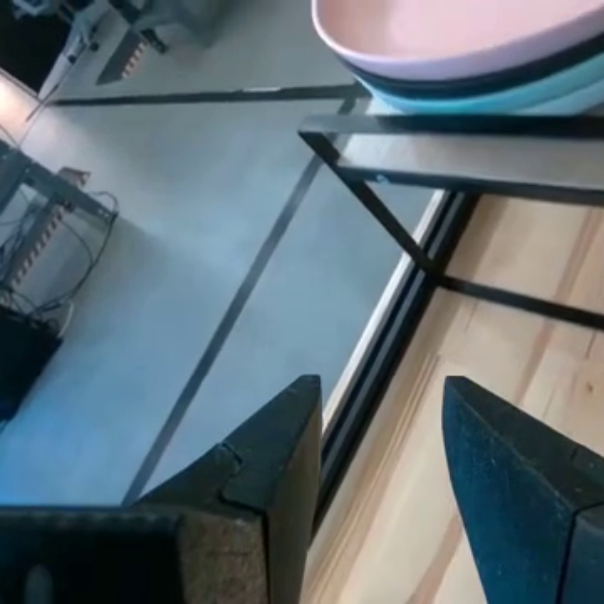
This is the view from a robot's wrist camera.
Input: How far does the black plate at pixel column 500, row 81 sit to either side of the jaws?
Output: Laterally, the black plate at pixel column 500, row 81 lies away from the gripper tips by 0.050 m to the right.
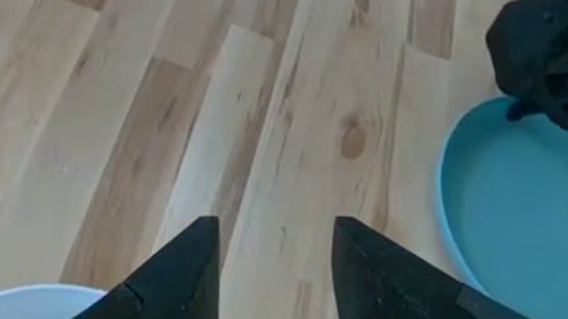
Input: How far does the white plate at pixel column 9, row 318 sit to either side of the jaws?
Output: Laterally, the white plate at pixel column 9, row 318 lies away from the gripper tips by 0.129 m to the left.
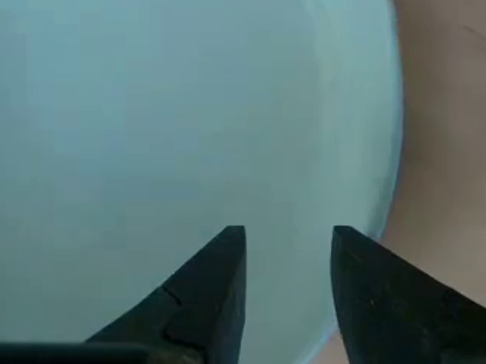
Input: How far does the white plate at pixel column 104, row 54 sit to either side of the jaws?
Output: Laterally, the white plate at pixel column 104, row 54 lies away from the gripper tips by 0.059 m to the left.
